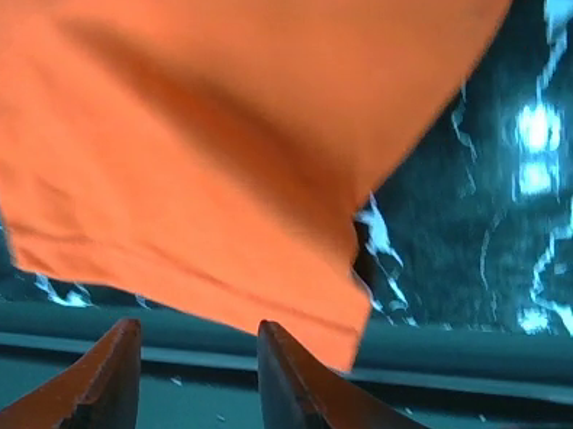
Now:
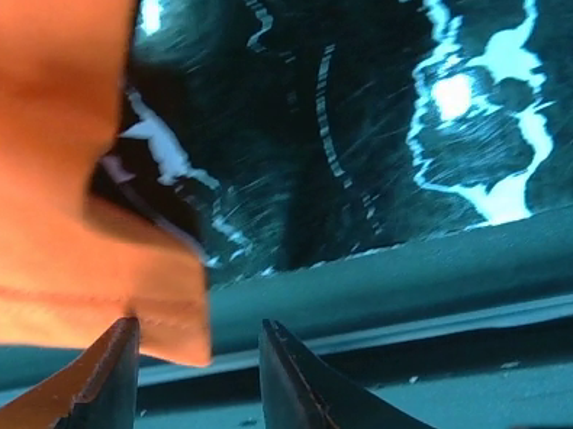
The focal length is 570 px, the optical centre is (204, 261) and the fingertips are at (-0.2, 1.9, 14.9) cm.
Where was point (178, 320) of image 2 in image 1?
[338, 336]
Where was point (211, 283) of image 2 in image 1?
[369, 318]
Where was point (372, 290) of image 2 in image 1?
[472, 352]
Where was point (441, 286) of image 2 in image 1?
[520, 362]
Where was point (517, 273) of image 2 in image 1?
out of view
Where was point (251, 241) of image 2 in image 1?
[408, 300]
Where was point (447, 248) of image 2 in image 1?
[535, 340]
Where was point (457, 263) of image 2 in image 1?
[537, 350]
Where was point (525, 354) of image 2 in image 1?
[566, 421]
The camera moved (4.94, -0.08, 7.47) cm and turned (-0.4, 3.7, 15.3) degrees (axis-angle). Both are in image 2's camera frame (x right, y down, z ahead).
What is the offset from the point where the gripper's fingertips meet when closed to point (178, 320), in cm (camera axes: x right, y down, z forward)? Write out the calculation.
In image 1: (338, 336)
Lens distortion: small
Without the rotation = (338, 336) rotated by (0.4, -3.7, -15.3) degrees = (314, 298)
Shift in x = 314 - 178 = 136 px
Pixels from centre = 314 - 204 = 110 px
Depth = (focal length × move right - pixels from centre × move ahead) / shift = (570 × 4.94 - 110 × 7.47) / 136 = (2815.8 - 821.7) / 136 = 1994.1 / 136 = 14.7 cm
Right of the camera = (x - centre x) × depth / focal length = (178 - 204) × 14.7 / 570 = -0.7 cm
Down from the camera = (y - centre y) × depth / focal length = (320 - 261) × 14.7 / 570 = 1.5 cm
Offset = (right, down, depth) - fingertips = (-0.7, 1.5, 14.7) - (-0.2, 1.9, 14.9) = (-0.5, -0.4, -0.2) cm
Is that point where the fingertips would close? yes
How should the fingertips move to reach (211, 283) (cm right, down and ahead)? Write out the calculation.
In image 1: (369, 318)
Lens distortion: small
Without the rotation = (369, 318) rotated by (0.4, -3.7, -15.3) degrees = (339, 273)
Shift in x = 339 - 211 = 128 px
Pixels from centre = 339 - 204 = 135 px
Depth = (focal length × move right - pixels from centre × move ahead) / shift = (570 × 4.94 - 135 × 7.47) / 128 = (2815.8 - 1008.45) / 128 = 1807.35 / 128 = 14.1 cm
Right of the camera = (x - centre x) × depth / focal length = (211 - 204) × 14.1 / 570 = 0.2 cm
Down from the camera = (y - centre y) × depth / focal length = (283 - 261) × 14.1 / 570 = 0.5 cm
Offset = (right, down, depth) - fingertips = (0.2, 0.5, 14.1) - (-0.2, 1.9, 14.9) = (0.4, -1.4, -0.8) cm
Is that point where the fingertips would close? maybe
